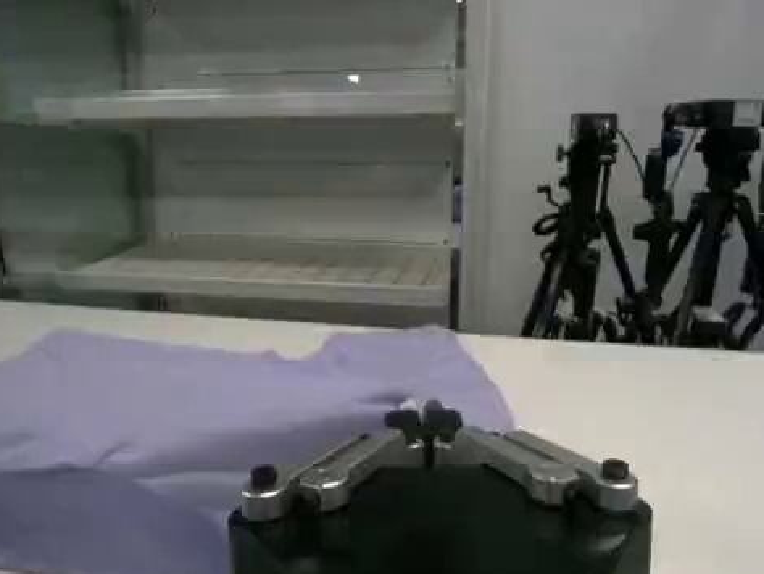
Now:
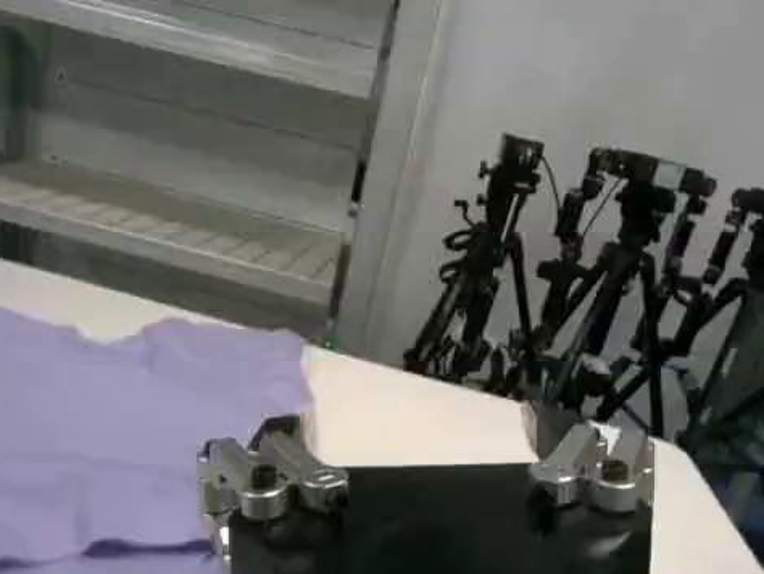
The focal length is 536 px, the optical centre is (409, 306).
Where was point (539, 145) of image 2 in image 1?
[612, 116]
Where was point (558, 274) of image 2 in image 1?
[654, 234]
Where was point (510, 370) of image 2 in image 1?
[624, 334]
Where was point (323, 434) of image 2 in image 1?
[506, 397]
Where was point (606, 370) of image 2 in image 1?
[721, 318]
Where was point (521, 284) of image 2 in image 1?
[618, 251]
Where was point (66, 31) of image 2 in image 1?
[164, 123]
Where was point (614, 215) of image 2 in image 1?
[698, 165]
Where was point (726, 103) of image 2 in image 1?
out of view
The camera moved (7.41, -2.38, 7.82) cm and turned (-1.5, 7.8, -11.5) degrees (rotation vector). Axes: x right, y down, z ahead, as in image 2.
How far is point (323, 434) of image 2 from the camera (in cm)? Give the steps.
In image 1: (506, 397)
Lens distortion: small
Corrected for the turn = (506, 397) rotated by (1.5, -7.8, 11.5) degrees = (414, 392)
Parallax in x = 414 - 323 = 91 px
Pixels from centre = 414 - 409 = 5 px
Depth = (focal length * move right - pixels from centre * move ahead) / parallax = (536 * 7.41 - 5 * 7.82) / 91 = (3971.76 - 39.1) / 91 = 3932.66 / 91 = 43.2 cm
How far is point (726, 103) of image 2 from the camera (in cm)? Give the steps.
In image 1: out of view, so can't triangulate
Depth ~ 133.2 cm
